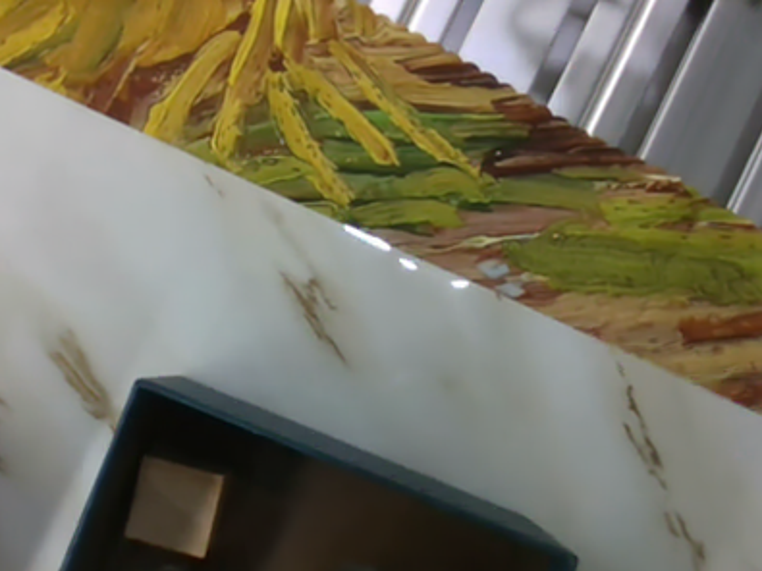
### Cutting the print down the middle and keeping only the right piece, would you still have most of the small pale wooden cube @ x=176, y=502?
no

### If you were moving the small pale wooden cube @ x=176, y=502 instead, would you move it right or left, as the camera sees it, to put it dead centre?
right

